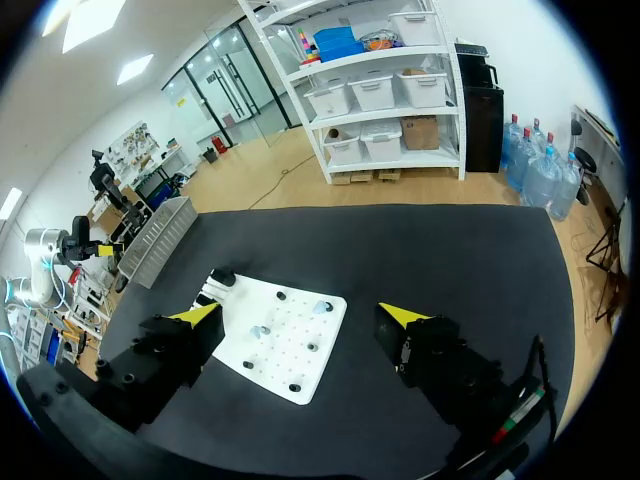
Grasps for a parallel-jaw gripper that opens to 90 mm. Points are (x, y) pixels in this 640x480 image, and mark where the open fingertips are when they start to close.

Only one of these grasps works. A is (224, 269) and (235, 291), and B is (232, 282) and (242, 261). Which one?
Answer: A

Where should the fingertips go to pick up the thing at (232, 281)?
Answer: [[214, 283], [241, 279]]

